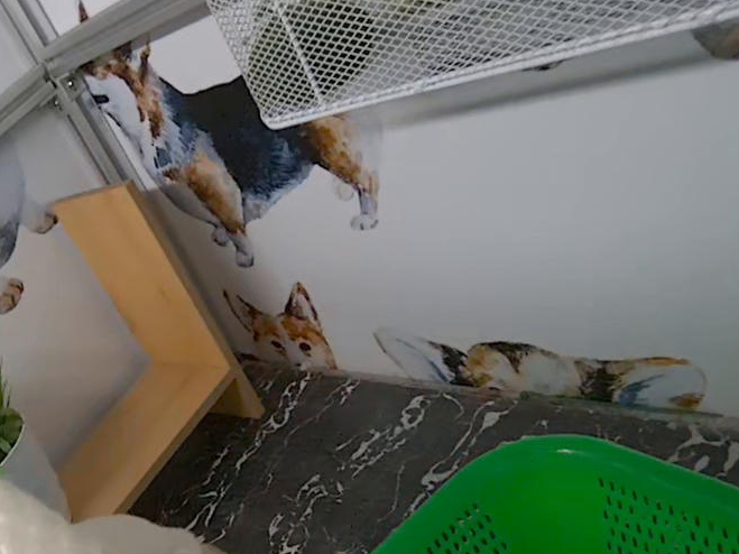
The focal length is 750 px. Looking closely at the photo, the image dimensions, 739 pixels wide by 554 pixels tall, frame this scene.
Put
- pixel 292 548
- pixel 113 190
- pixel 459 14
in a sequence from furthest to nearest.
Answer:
pixel 113 190, pixel 292 548, pixel 459 14

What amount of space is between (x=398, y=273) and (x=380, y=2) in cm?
35.5

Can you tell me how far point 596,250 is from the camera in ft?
2.167

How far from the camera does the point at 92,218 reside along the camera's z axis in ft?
2.632

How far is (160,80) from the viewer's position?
79.2 centimetres

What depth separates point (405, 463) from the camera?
0.733 metres

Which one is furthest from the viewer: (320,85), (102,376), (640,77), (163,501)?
(102,376)

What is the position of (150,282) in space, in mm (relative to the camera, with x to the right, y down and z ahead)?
(-240, 3, 814)

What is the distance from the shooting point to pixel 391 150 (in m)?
0.697

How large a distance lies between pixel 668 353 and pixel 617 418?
6.0cm

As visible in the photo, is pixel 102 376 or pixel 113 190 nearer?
pixel 113 190

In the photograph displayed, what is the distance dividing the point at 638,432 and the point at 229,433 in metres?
0.412

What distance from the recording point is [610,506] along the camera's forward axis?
540 mm

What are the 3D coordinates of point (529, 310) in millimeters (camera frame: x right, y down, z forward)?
(125, 32, 726)

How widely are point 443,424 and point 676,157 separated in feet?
0.936

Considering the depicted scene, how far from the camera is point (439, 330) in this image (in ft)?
2.634

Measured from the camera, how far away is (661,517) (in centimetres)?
51.1

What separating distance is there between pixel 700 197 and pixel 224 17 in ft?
1.086

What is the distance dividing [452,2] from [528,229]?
0.894ft

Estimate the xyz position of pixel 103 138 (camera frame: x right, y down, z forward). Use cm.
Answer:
(-31.3, -15.6, 87.6)

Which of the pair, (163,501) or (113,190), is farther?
(163,501)

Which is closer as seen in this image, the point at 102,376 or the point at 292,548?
the point at 292,548

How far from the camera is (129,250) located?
31.36 inches
